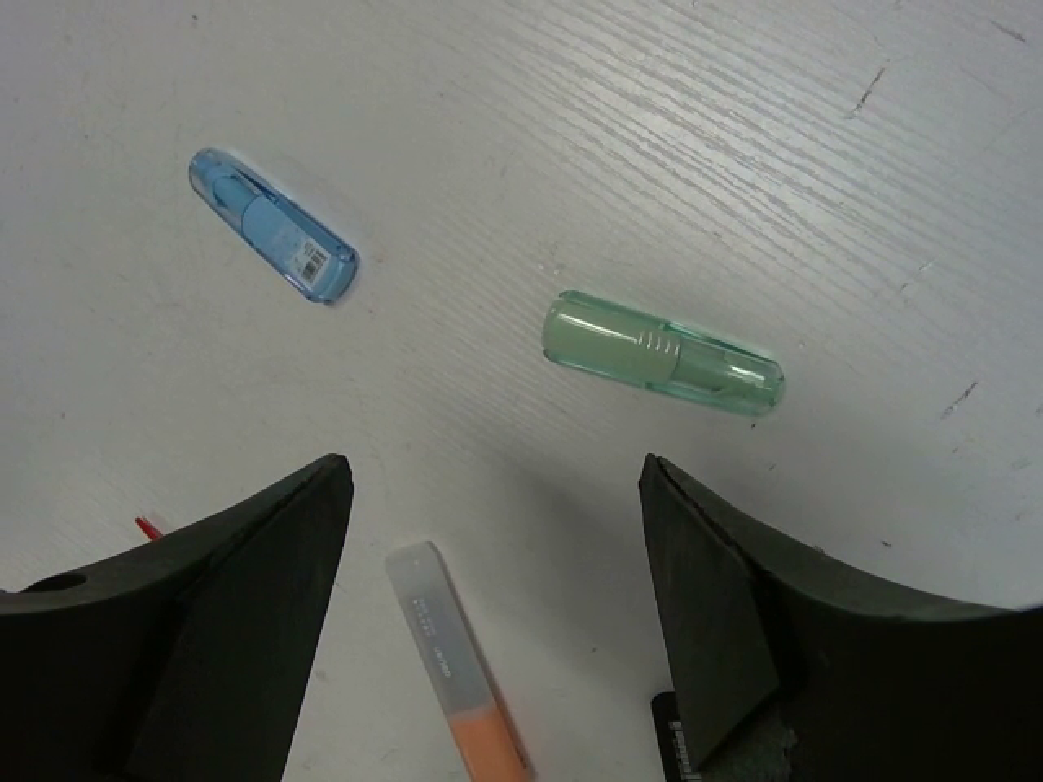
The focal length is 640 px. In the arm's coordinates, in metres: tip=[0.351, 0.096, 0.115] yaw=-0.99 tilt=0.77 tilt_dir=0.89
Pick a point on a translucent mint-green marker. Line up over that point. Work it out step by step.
Translucent mint-green marker: at (603, 338)
Spot straight below the gripper: (582, 403)
Gap right in the image ≈ 0.010 m
Gap up in the image ≈ 0.026 m
Image right, in the arm's axes = (cos(yaw), sin(yaw)) = (cos(-0.99), sin(-0.99)) = (0.549, -0.836)
Image up, in the arm's axes = (-sin(yaw), cos(yaw)) = (0.836, 0.549)
Move = gap right × image right + gap up × image up = 0.010 × (0.549, -0.836) + 0.026 × (0.836, 0.549) = (0.027, 0.006) m
Target = tip + move = (0.351, 0.096) + (0.027, 0.006) = (0.378, 0.102) m
Length of the move = √(0.027² + 0.006²) = 0.028 m
Lined up to begin with (within 0.02 m)? 0.028 ≥ 0.02, so no
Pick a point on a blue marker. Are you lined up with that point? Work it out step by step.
Blue marker: at (290, 240)
Spot straight below the gripper: (582, 403)
Gap right in the image ≈ -0.117 m
Gap up in the image ≈ 0.062 m
Image right, in the arm's axes = (cos(yaw), sin(yaw)) = (cos(-0.99), sin(-0.99)) = (0.549, -0.836)
Image up, in the arm's axes = (-sin(yaw), cos(yaw)) = (0.836, 0.549)
Move = gap right × image right + gap up × image up = -0.117 × (0.549, -0.836) + 0.062 × (0.836, 0.549) = (-0.012, 0.132) m
Target = tip + move = (0.351, 0.096) + (-0.012, 0.132) = (0.339, 0.228) m
Length of the move = √((-0.012)² + 0.132²) = 0.133 m
Lined up (within 0.02 m)? 0.133 ≥ 0.02, so no
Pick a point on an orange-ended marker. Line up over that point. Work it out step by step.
Orange-ended marker: at (473, 709)
Spot straight below the gripper: (582, 403)
Gap right in the image ≈ -0.042 m
Gap up in the image ≈ -0.134 m
Image right, in the arm's axes = (cos(yaw), sin(yaw)) = (cos(-0.99), sin(-0.99)) = (0.549, -0.836)
Image up, in the arm's axes = (-sin(yaw), cos(yaw)) = (0.836, 0.549)
Move = gap right × image right + gap up × image up = -0.042 × (0.549, -0.836) + (-0.134) × (0.836, 0.549) = (-0.135, -0.038) m
Target = tip + move = (0.351, 0.096) + (-0.135, -0.038) = (0.216, 0.058) m
Length of the move = √((-0.135)² + (-0.038)²) = 0.140 m
Lined up to begin with (within 0.02 m)? 0.140 ≥ 0.02, so no
